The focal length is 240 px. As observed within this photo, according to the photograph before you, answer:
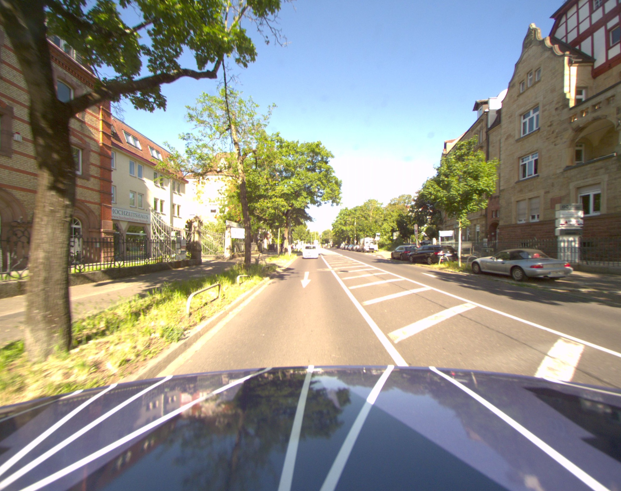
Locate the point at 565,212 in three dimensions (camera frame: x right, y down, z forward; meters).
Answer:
(14.08, -1.82, 12.99)

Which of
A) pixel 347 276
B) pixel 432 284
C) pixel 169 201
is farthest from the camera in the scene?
pixel 169 201

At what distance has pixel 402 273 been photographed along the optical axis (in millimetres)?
14745

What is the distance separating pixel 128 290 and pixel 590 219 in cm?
2438

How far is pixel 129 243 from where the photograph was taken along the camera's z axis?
29.8ft

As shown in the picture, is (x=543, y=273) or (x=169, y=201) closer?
(x=543, y=273)

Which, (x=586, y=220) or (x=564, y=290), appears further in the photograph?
(x=586, y=220)

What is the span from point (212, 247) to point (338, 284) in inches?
640

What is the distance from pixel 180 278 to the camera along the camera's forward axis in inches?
375

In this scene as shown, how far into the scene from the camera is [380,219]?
65.1 m

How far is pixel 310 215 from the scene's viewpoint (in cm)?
3093

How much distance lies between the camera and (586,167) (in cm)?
1459

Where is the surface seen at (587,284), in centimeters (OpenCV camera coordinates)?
(1147, 162, 969)

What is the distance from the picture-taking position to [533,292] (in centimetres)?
884

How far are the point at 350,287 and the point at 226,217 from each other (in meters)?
36.3

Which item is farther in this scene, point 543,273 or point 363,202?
point 363,202

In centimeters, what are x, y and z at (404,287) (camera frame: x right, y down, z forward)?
(382, 171, 953)

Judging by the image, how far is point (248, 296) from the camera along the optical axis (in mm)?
7234

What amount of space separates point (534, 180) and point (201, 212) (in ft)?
157

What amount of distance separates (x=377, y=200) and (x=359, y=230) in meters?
18.6

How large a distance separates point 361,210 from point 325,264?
179 ft

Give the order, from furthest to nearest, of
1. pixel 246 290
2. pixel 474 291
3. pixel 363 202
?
pixel 363 202 → pixel 474 291 → pixel 246 290

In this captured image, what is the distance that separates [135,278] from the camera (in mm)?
9242
